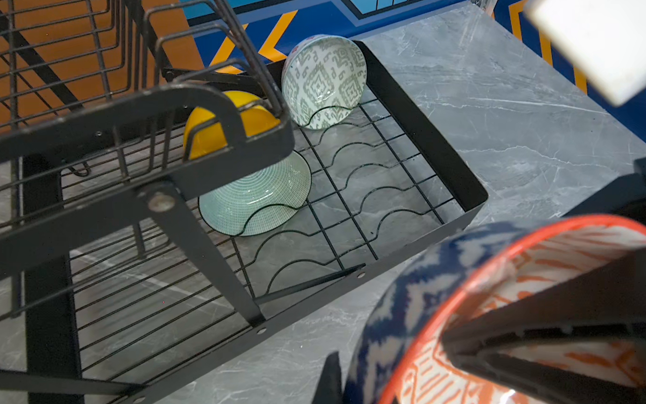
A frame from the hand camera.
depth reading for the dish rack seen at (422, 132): 37.5 cm.
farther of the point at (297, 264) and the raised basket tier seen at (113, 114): The point at (297, 264).
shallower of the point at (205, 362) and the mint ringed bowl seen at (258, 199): The point at (205, 362).
